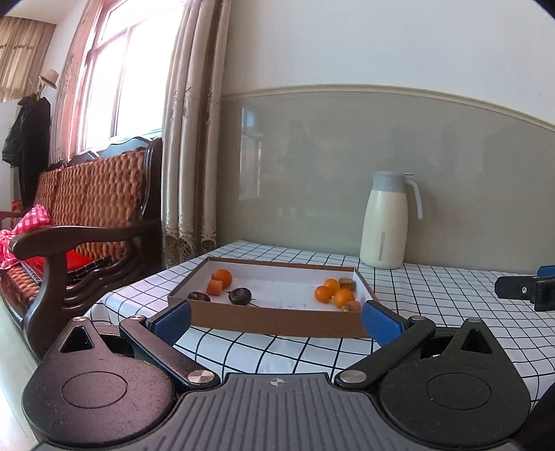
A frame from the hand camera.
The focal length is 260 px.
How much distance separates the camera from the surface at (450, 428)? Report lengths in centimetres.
3.5 cm
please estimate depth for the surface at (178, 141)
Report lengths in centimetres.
80.7 cm
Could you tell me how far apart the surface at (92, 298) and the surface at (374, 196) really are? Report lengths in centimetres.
92.4 cm
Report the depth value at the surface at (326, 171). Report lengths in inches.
31.8 in
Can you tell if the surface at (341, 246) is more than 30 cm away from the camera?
yes
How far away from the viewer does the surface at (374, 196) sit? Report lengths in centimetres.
68.4 cm
